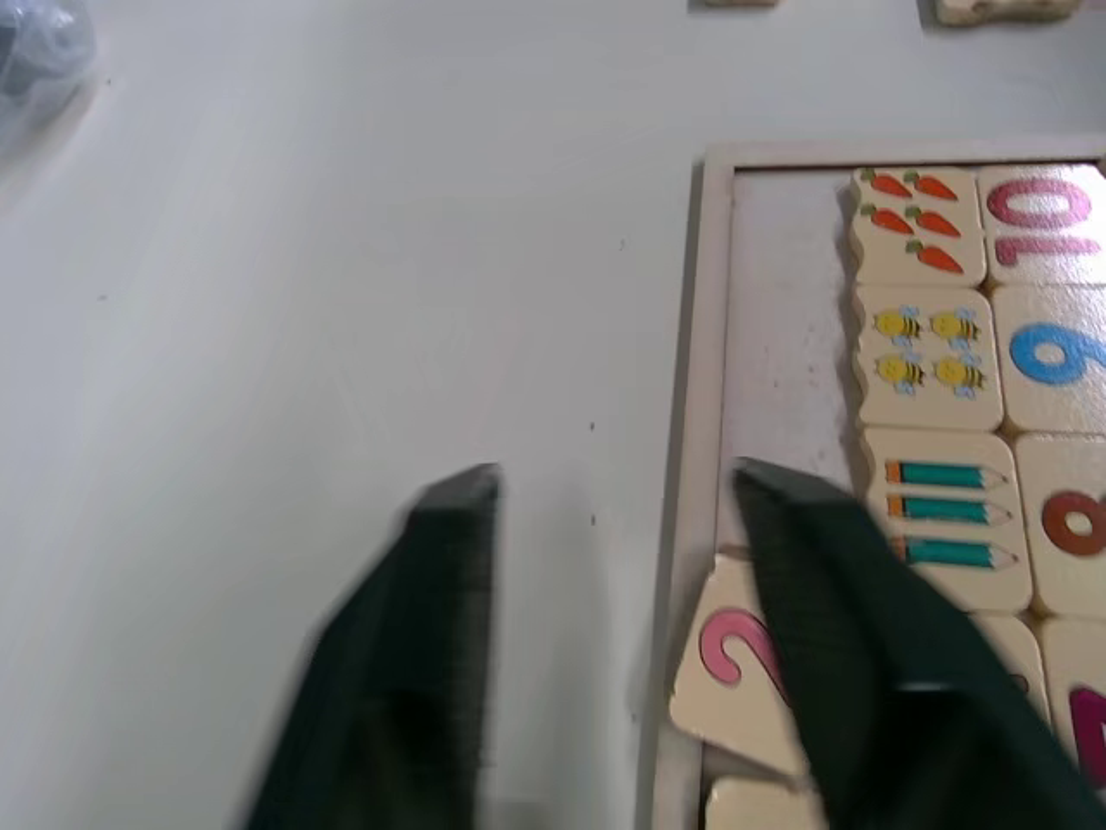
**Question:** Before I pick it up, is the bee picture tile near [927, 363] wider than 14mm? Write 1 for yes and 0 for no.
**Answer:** 1

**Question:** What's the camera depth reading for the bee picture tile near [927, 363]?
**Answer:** approx. 146mm

